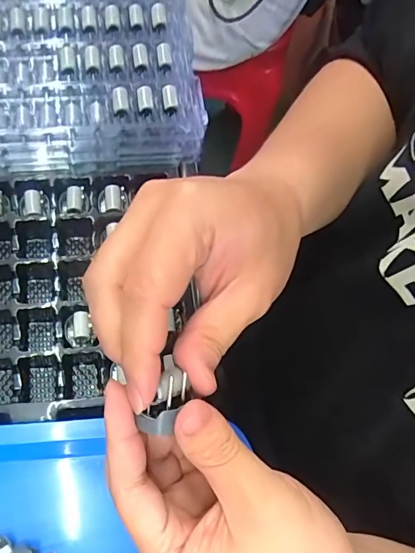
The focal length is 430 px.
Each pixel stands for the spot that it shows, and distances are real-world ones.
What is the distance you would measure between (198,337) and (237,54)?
0.729 metres

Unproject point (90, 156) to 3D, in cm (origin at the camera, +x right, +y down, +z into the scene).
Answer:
(-9.9, -9.3, 36.1)

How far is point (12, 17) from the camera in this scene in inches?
14.79

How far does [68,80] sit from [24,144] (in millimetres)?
64

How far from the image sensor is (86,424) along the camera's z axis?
0.273 m

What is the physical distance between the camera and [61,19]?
0.388 m

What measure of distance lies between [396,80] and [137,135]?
0.183 meters

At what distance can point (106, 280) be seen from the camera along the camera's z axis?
0.185m

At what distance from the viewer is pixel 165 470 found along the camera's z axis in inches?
8.42

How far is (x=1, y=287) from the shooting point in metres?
0.334

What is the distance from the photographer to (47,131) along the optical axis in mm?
347

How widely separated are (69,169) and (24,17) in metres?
0.132

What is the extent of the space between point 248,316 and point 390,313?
13.5 cm

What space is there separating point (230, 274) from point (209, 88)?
76.0 cm

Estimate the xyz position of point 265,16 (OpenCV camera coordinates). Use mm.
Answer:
(71, -383, 784)

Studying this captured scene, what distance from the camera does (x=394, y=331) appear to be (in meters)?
0.304

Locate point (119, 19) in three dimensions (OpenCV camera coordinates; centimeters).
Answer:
(-8.1, -20.8, 40.0)

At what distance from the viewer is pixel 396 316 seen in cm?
30.3
